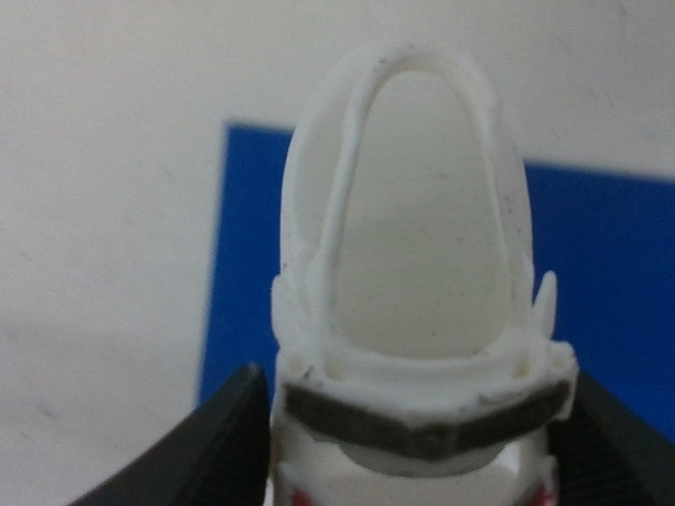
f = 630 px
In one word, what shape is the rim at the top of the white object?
Oval
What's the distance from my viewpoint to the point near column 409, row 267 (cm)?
11.5 centimetres.
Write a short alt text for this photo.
A white object with a dark band across it, seen close up in front of a blue area on a pale surface.
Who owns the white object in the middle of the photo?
The photo doesn't show who owns it, so I can't tell.
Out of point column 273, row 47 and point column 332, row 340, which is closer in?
Point column 332, row 340.
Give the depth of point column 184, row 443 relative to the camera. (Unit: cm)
9.0 centimetres.
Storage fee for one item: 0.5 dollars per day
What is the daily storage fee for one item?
0.5 dollars
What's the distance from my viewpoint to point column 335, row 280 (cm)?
11.8 centimetres.
